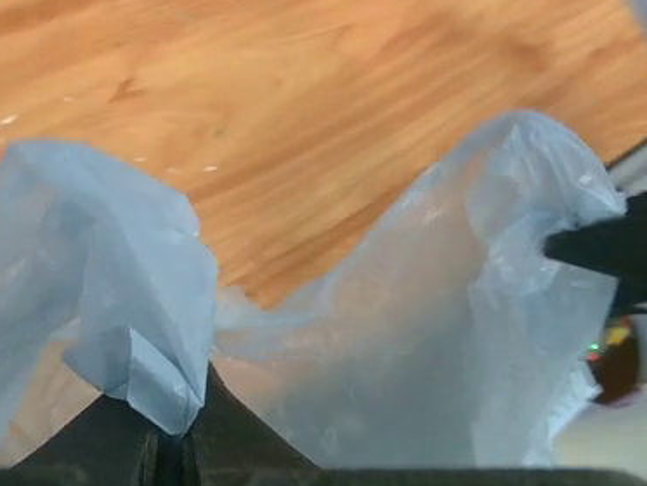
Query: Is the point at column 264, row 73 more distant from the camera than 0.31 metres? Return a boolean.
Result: True
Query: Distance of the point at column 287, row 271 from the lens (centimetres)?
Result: Somewhere near 47.2 centimetres.
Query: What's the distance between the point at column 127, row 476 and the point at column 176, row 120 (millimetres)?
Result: That's roughly 397 millimetres.
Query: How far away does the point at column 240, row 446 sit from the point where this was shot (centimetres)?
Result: It's 8.9 centimetres away.
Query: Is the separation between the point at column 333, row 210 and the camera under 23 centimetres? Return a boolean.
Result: False
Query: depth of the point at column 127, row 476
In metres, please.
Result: 0.077 metres, roughly.
